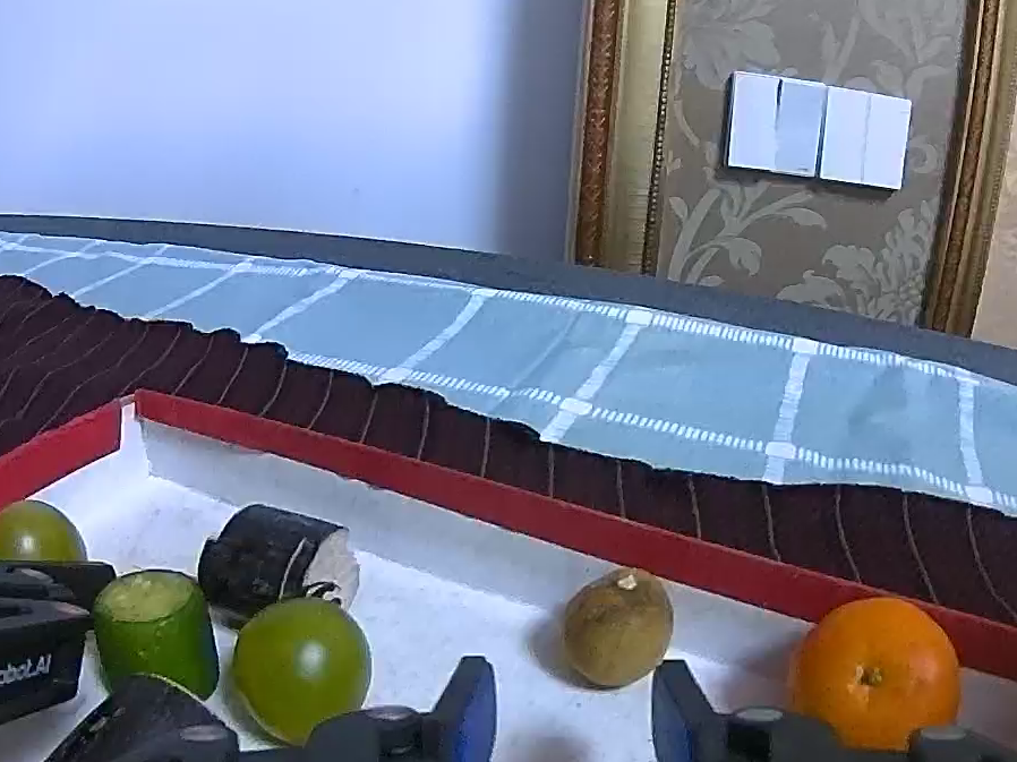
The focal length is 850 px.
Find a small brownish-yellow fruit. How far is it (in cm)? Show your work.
Pixel: (616, 623)
Endpoints: (569, 658), (668, 599)
Size in the image = √((668 − 569)² + (658 − 599)²) = 115 px
Physical size ≈ 2.9 cm
Depth = focal length × physical size ÷ size in the image = 850 × 2.9 ÷ 115 = 21.4 cm
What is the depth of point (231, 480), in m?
0.269
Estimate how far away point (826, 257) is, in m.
0.773
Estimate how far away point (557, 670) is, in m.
0.220
